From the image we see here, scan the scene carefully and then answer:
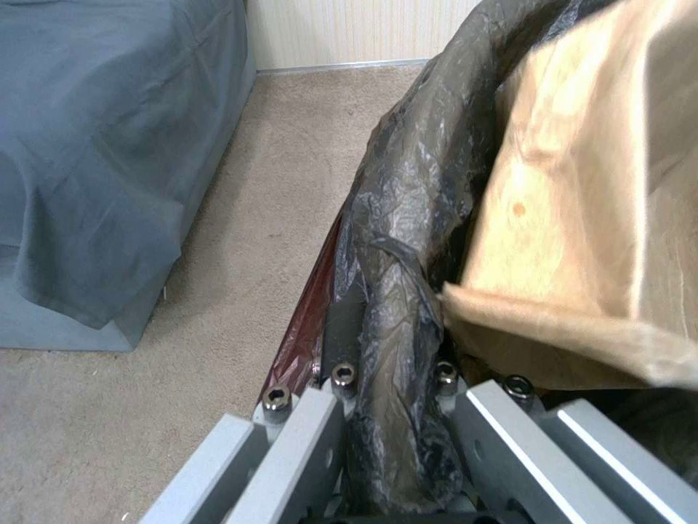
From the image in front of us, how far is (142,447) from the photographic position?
48.5 centimetres

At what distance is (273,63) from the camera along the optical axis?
1057 mm

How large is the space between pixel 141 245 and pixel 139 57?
20.5 centimetres

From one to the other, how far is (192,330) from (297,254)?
0.202 meters

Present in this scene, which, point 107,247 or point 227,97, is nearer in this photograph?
point 107,247

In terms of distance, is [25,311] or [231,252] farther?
[231,252]

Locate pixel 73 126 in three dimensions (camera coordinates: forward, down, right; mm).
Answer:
(394, -117, -308)

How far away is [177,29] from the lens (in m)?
0.577

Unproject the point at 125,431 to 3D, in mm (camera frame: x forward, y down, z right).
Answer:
(499, 177, -314)

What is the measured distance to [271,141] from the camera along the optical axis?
863 mm

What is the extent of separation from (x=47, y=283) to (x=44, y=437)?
225mm

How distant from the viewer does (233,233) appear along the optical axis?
0.702 meters

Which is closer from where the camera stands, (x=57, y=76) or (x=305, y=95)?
(x=57, y=76)

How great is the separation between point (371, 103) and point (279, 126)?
239 millimetres

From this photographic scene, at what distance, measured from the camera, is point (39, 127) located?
0.375m

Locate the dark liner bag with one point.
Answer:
(395, 292)

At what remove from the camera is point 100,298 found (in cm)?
44.6

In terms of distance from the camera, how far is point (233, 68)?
78.6cm
